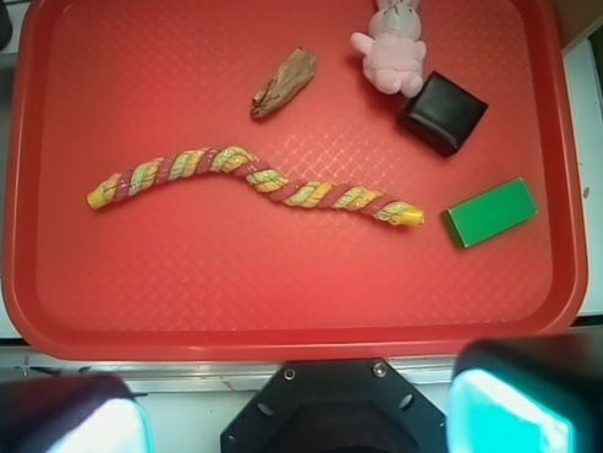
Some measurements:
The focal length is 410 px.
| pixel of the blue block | No blue block in this image |
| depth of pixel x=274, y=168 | 29.5 cm |
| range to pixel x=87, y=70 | 30.2 cm |
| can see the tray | Yes |
